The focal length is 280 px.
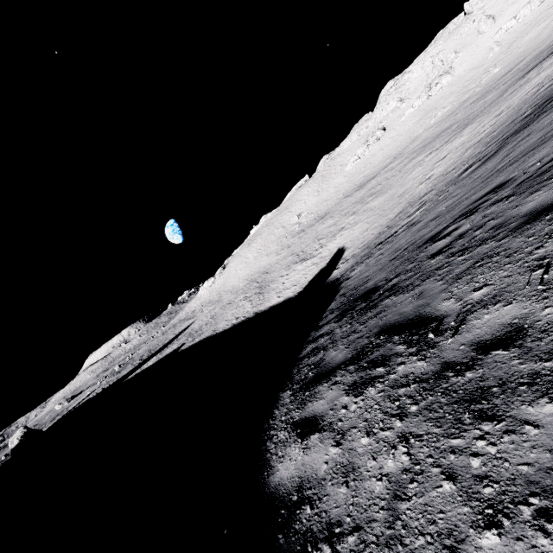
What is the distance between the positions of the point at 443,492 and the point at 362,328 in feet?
12.0

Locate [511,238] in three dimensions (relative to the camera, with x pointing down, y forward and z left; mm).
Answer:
(-546, 3928, -3332)

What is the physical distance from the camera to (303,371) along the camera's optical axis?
5.62 metres

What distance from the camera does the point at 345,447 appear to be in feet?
8.82

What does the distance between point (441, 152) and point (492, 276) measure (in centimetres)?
3162

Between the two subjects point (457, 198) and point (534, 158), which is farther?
point (457, 198)

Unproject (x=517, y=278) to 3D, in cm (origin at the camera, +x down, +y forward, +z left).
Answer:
(2, 303, -263)

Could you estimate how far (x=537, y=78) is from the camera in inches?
787

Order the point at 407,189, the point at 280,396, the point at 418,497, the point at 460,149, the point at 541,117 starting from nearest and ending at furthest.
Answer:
the point at 418,497 < the point at 280,396 < the point at 541,117 < the point at 460,149 < the point at 407,189

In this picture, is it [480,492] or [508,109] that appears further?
[508,109]

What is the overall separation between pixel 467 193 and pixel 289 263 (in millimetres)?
36763

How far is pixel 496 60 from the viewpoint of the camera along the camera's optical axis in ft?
151

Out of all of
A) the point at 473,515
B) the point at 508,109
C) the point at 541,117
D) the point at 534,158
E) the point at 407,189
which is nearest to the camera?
the point at 473,515

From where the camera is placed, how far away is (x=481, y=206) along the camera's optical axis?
6738 millimetres

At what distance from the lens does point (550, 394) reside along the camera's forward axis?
70.1 inches

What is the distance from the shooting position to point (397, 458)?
2.16 meters

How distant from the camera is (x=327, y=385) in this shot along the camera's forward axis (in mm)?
4066

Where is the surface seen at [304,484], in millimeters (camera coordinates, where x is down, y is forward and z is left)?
(1995, 2654, -270)

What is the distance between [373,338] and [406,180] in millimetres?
33723

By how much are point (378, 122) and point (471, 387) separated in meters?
84.5

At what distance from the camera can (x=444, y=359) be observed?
278 cm

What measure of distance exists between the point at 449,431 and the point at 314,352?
442cm

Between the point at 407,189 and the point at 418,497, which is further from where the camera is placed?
the point at 407,189
